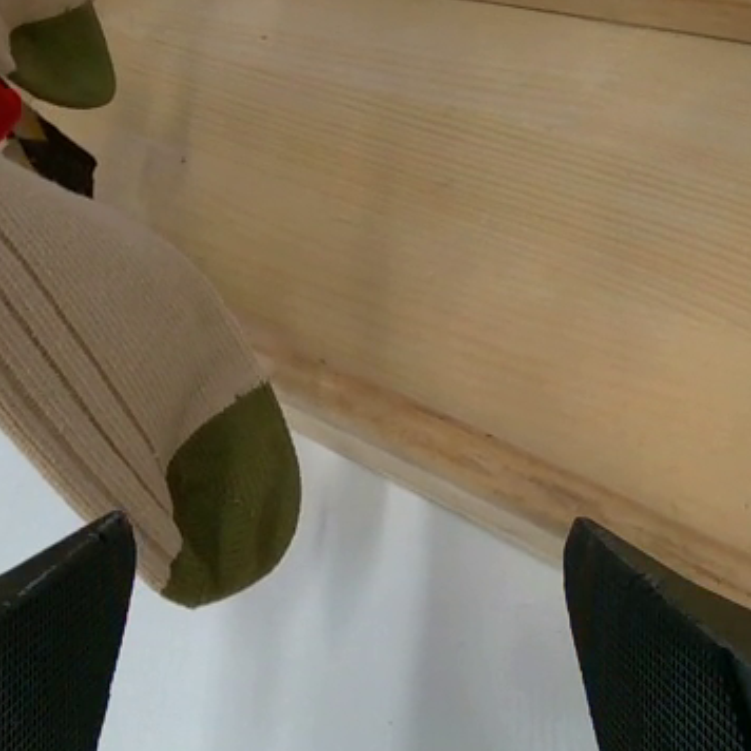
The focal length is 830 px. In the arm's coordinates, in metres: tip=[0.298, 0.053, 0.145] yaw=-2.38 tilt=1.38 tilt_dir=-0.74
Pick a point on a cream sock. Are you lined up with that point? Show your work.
Cream sock: at (3, 296)
Where the gripper would land if it went straight down: (497, 686)
Error right in the picture ≈ -0.054 m
Error up in the picture ≈ 0.042 m
Picture right, in the arm's axes = (cos(yaw), sin(yaw)) = (cos(-2.38), sin(-2.38)) = (-0.724, -0.690)
Picture up, in the arm's axes = (-sin(yaw), cos(yaw)) = (0.690, -0.724)
Move = error right × picture right + error up × picture up = -0.054 × (-0.724, -0.690) + 0.042 × (0.690, -0.724) = (0.068, 0.007) m
Target = tip + move = (0.298, 0.053) + (0.068, 0.007) = (0.366, 0.060) m
Distance to move = √(0.068² + 0.007²) = 0.068 m
Lined up (within 0.02 m)? 0.068 ≥ 0.02, so no
